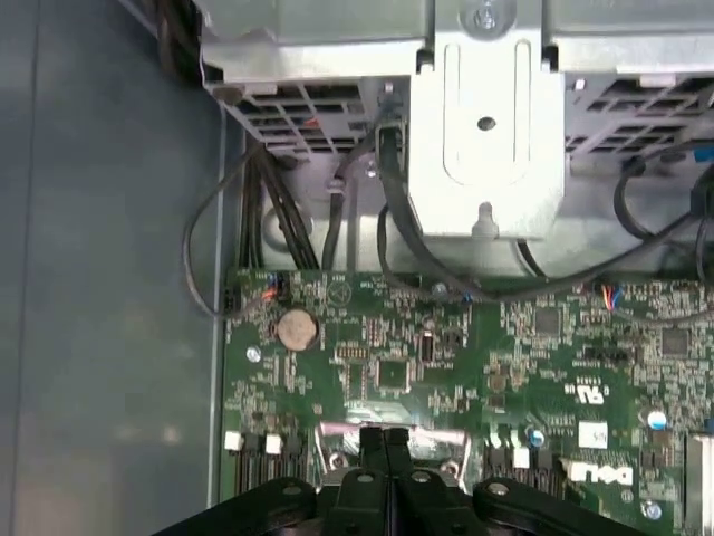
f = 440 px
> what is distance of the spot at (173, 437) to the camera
189mm
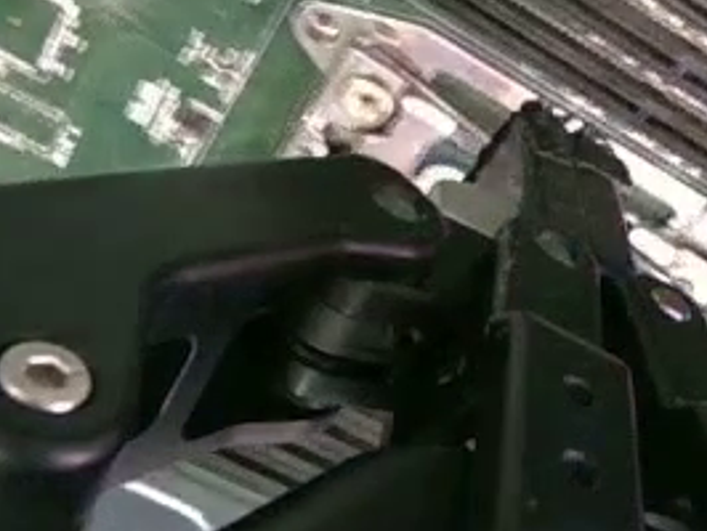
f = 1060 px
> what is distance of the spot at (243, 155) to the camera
199mm
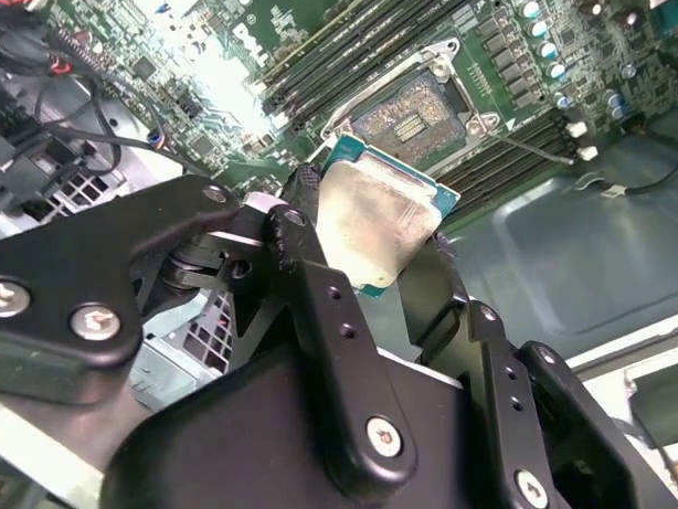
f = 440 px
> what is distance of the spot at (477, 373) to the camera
93mm
